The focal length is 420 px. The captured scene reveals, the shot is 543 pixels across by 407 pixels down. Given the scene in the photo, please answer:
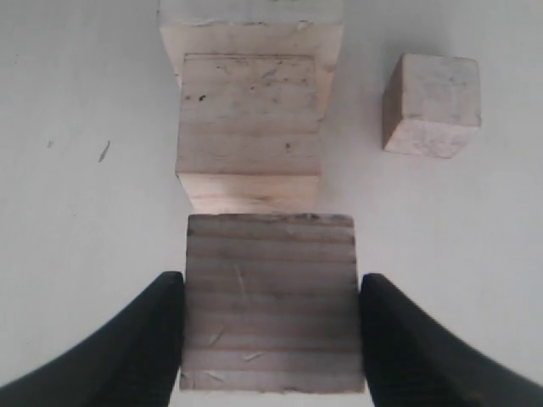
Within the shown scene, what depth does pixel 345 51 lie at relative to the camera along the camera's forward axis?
26.6 cm

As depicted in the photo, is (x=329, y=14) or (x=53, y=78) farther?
(x=53, y=78)

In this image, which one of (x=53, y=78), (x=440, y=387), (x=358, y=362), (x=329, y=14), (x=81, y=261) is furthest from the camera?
(x=53, y=78)

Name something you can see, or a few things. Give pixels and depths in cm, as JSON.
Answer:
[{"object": "held cube", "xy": [270, 300], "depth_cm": 9.8}]

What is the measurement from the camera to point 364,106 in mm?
251

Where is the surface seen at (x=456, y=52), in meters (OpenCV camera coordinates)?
(0.117, -0.085, 0.266)

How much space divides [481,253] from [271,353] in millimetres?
159

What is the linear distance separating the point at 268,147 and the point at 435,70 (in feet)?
0.33

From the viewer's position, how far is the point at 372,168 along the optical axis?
0.24 meters

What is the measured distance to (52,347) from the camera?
8.05 inches

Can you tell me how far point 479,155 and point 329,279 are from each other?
17.0cm

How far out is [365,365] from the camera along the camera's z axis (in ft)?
0.35

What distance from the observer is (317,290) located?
11.0 centimetres

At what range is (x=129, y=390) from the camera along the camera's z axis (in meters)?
0.08

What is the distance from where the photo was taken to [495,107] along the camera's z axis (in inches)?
9.89

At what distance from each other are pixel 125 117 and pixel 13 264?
100 mm

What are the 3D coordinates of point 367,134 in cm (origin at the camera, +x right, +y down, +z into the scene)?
(5.7, -3.1, 24.5)

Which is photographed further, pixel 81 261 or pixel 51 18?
pixel 51 18
